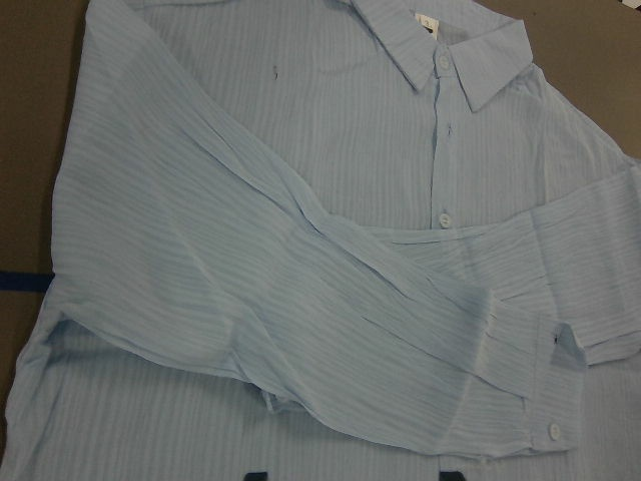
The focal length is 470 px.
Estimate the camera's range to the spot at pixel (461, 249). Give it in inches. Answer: 15.1 in
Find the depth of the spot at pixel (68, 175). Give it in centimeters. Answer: 26.6 cm
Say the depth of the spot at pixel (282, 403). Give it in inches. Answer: 11.6 in
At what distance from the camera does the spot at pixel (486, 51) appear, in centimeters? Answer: 45.0 cm
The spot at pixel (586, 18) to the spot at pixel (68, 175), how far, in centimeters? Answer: 58.3 cm
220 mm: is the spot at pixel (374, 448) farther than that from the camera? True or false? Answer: true
